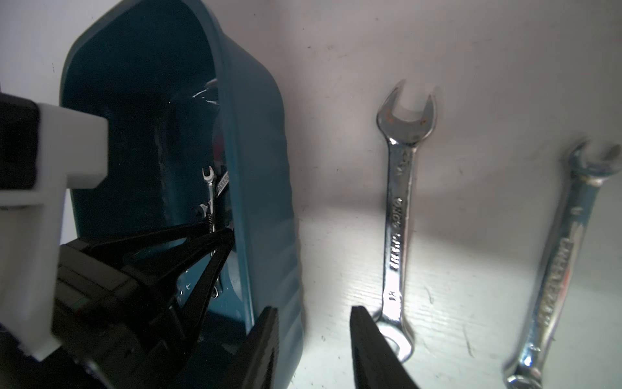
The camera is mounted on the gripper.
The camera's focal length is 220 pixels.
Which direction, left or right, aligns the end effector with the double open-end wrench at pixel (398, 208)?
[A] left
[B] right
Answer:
B
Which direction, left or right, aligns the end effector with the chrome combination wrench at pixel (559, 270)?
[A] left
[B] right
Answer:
B
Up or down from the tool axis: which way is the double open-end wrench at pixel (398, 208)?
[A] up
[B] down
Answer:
A
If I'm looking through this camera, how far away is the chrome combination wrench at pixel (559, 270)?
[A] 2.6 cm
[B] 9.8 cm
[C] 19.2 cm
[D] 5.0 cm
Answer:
B
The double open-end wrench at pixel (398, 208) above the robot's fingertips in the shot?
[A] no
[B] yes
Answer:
B
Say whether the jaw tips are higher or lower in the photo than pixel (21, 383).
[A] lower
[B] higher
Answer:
B
